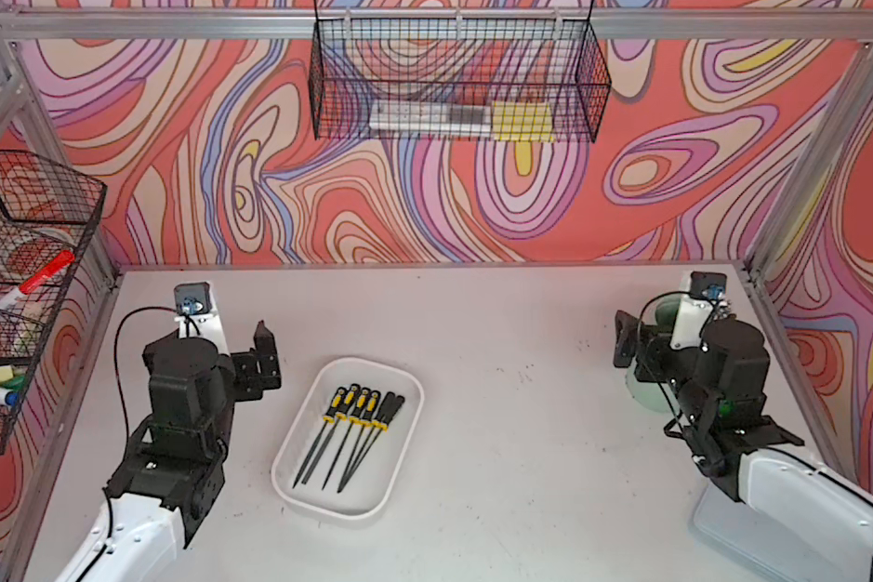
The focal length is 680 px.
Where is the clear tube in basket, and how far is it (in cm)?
(474, 118), 83.2 cm
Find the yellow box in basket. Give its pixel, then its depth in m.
(538, 118), 0.931 m
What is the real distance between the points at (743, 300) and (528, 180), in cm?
43.7
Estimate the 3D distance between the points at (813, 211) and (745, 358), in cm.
61.7
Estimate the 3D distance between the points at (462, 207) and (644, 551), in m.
0.62
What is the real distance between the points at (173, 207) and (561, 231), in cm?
67.9
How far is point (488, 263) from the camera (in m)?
1.26
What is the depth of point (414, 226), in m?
1.21
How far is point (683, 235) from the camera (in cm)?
123.6
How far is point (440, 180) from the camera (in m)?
1.14
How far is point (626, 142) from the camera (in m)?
1.08
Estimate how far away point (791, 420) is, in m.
1.04
